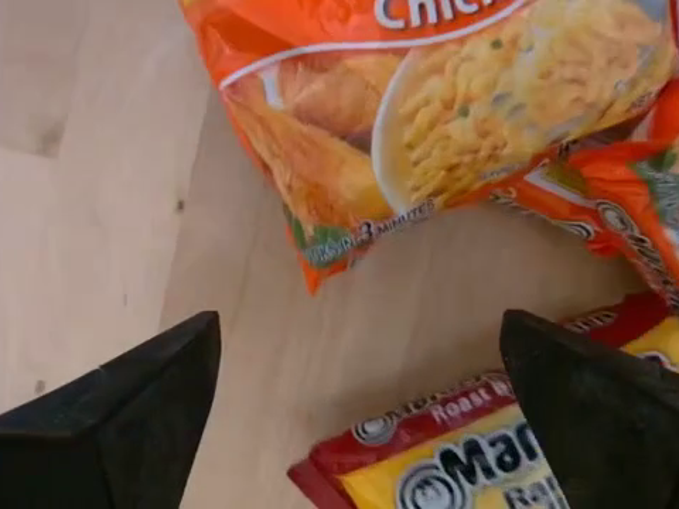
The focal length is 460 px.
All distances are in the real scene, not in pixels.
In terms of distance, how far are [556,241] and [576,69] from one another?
0.259 ft

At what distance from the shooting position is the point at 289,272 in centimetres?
17.0

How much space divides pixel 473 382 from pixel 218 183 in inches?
4.50

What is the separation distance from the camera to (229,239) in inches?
6.57

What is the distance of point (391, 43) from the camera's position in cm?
11.0

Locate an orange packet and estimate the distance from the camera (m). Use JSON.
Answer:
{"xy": [434, 120], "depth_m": 0.114}

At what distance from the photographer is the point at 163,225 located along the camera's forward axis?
6.46 inches

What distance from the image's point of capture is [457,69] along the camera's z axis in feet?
0.37

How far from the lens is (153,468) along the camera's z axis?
0.238 feet

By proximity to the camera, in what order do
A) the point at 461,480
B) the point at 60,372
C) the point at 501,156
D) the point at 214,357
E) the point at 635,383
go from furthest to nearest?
1. the point at 60,372
2. the point at 461,480
3. the point at 501,156
4. the point at 214,357
5. the point at 635,383

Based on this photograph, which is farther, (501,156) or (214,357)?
(501,156)

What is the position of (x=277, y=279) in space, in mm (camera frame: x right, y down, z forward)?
(-23, 9, 170)

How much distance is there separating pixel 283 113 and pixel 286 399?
10.7cm

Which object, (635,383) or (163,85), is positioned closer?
(635,383)

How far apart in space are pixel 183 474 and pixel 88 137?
5.00 inches

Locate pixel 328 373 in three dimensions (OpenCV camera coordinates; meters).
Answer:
(-0.004, 0.045, 0.174)

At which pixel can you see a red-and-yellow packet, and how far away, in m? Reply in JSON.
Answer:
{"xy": [476, 460], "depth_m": 0.143}

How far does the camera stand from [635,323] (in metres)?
0.16

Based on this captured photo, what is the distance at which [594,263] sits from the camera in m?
0.18
